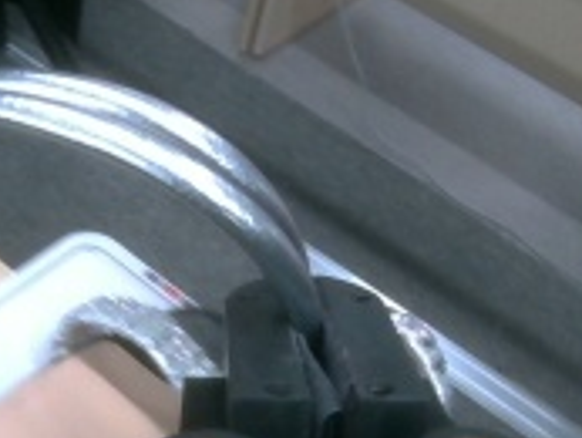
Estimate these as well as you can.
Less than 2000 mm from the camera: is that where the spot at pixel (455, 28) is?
yes
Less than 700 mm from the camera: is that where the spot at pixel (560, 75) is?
no
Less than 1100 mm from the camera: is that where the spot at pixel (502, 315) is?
no
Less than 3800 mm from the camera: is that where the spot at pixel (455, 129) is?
yes
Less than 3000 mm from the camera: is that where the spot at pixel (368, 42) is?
yes
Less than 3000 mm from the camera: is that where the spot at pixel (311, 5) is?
yes
